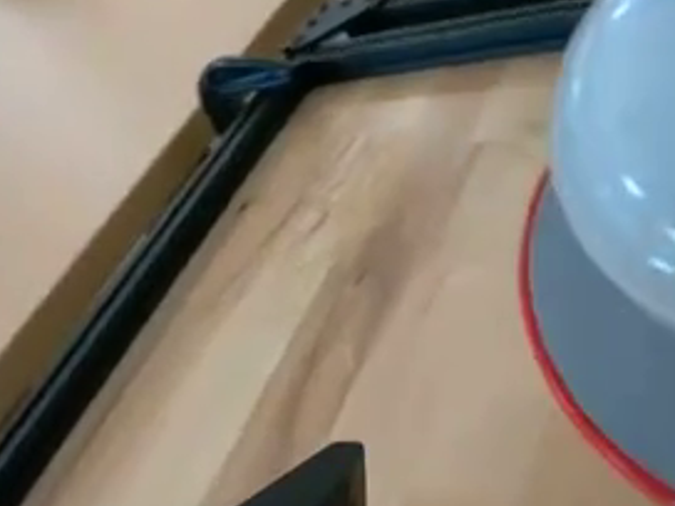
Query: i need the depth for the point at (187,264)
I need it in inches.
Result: Around 18.9 inches.
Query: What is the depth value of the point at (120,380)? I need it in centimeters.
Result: It's about 42.7 centimeters away.
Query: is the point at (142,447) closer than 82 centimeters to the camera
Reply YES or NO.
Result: YES
